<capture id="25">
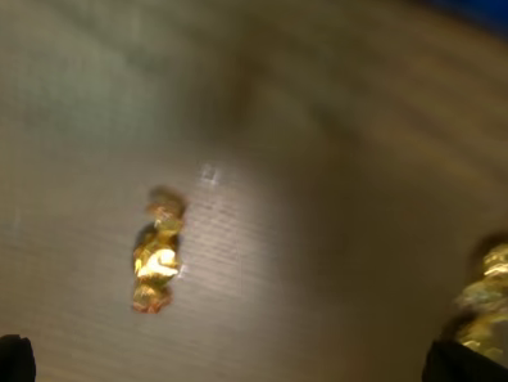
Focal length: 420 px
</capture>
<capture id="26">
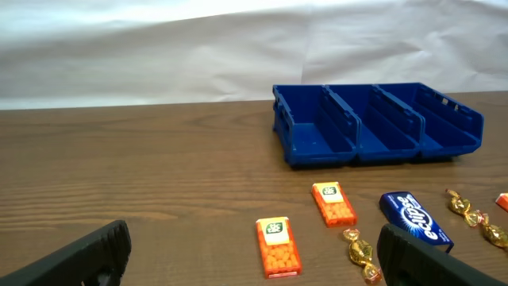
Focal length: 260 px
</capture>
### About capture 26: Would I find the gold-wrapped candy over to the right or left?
right

